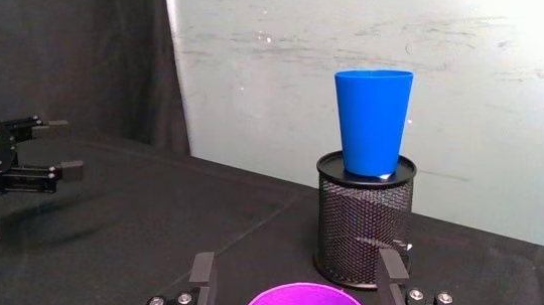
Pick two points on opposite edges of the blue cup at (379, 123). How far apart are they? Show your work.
Real span ≈ 5.0 cm
Edges: (340, 123), (404, 123)
Apparent span = 404 − 340 = 64 px
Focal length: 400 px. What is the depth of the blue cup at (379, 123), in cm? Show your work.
Distance from the camera = focal length × real span ÷ apparent span = 400 × 5.0 ÷ 64 = 31.2 cm
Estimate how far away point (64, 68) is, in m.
0.85
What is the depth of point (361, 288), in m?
0.33
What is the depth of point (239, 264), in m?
0.37
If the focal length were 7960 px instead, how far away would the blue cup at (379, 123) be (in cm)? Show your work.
Distance from the camera = focal length × real span ÷ apparent span = 7960 × 5.0 ÷ 64 = 621.9 cm
